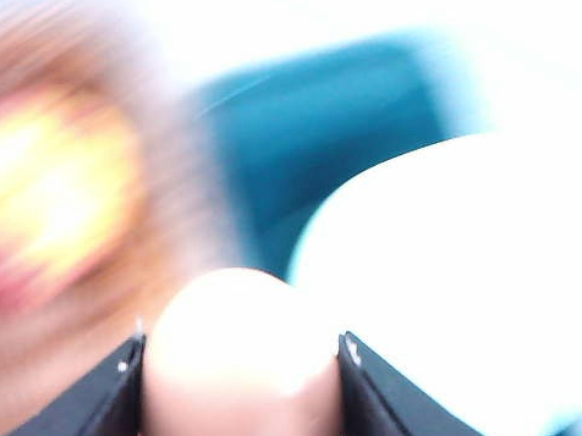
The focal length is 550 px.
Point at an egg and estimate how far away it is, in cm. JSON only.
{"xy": [243, 401], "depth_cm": 9.6}
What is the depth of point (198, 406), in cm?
9.7
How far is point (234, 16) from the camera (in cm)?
32.8
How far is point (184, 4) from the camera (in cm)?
32.2
